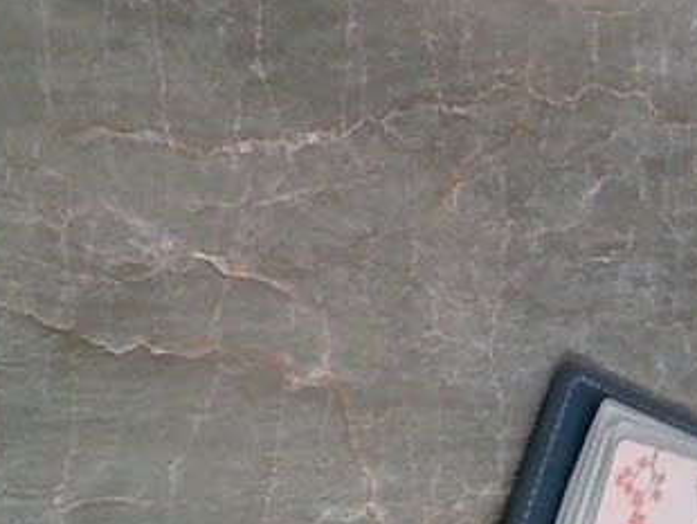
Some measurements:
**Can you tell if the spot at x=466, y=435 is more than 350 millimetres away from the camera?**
No.

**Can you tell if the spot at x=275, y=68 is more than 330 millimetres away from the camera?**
No.

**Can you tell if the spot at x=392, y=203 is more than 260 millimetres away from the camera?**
No.

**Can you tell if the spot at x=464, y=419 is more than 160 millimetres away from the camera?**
Yes.

